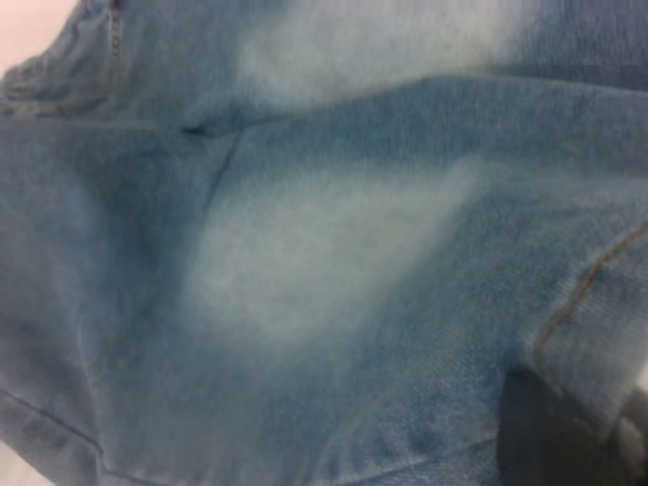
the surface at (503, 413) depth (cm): 12
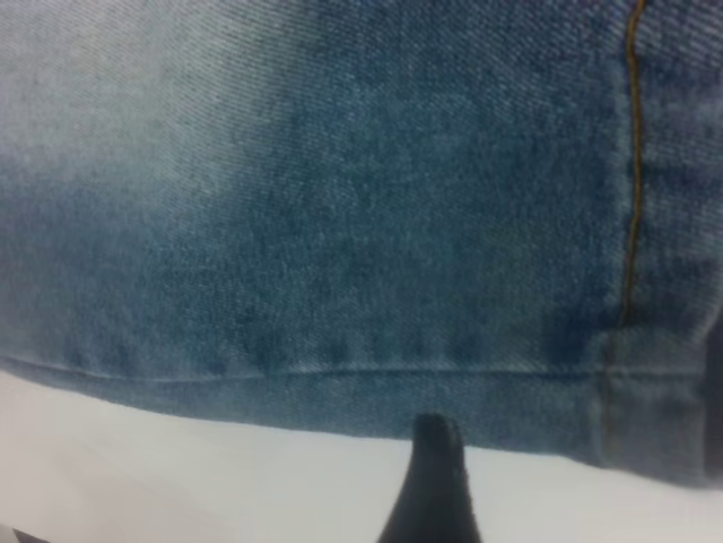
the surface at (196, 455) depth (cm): 23
